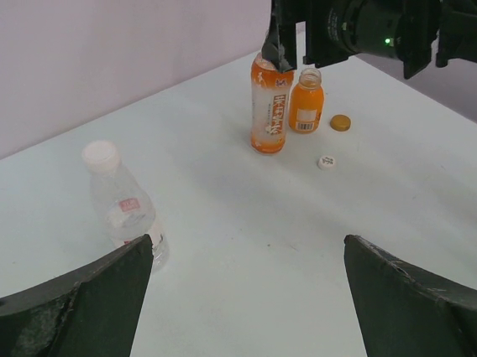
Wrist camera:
How far ahead of the fingertips, along the gripper's axis, is the white cap at <102, 158>? (in meters) Answer in JSON.
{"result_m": 0.151}
The white cap at <102, 158>, relative to the gripper: left side or right side? Answer in JSON.
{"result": "left"}
